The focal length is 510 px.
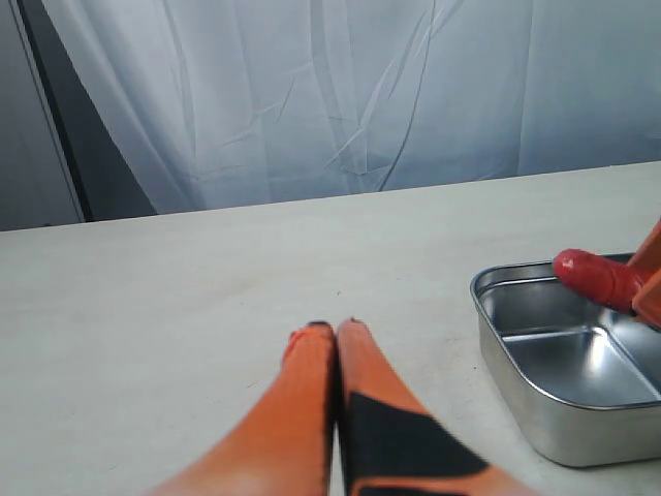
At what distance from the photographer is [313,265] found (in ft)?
1.821

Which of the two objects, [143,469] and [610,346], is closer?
[143,469]

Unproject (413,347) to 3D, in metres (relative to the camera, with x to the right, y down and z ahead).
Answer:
(0.071, 0.102, 0.427)

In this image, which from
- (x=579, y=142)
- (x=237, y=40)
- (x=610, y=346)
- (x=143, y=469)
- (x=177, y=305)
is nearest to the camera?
(x=143, y=469)

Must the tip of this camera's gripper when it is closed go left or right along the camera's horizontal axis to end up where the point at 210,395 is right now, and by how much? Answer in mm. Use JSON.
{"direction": "left", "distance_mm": 94}

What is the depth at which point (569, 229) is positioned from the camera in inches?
23.21

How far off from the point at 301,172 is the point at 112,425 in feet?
1.591

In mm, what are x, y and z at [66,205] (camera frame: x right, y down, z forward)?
(-513, -39, 1002)

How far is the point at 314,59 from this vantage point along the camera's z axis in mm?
719

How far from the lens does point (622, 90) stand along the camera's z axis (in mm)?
787

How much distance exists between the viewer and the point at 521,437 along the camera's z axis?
0.342 meters

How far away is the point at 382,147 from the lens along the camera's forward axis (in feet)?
2.582

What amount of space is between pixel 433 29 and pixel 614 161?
1.261 ft

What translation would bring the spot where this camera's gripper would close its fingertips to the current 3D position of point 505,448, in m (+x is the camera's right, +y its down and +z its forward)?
(0.114, 0.114, 0.216)

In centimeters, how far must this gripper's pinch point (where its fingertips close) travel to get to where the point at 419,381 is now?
29.5

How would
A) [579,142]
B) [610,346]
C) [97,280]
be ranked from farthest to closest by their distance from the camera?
1. [579,142]
2. [97,280]
3. [610,346]

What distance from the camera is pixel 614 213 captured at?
2.032 feet

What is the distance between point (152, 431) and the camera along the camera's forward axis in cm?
36.7

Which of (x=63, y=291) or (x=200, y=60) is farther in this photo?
(x=200, y=60)

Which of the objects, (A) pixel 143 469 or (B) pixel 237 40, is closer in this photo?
(A) pixel 143 469

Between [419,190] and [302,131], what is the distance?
0.197 metres

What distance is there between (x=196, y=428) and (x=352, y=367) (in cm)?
31.5

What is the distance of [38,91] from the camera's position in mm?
904

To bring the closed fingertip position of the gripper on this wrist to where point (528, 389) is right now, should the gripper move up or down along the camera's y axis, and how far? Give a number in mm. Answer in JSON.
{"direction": "down", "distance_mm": 64}

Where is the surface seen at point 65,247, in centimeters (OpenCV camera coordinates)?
(-32.5, 2.7, 63.2)

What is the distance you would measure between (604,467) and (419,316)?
0.183 metres

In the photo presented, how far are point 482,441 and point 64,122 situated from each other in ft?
2.948
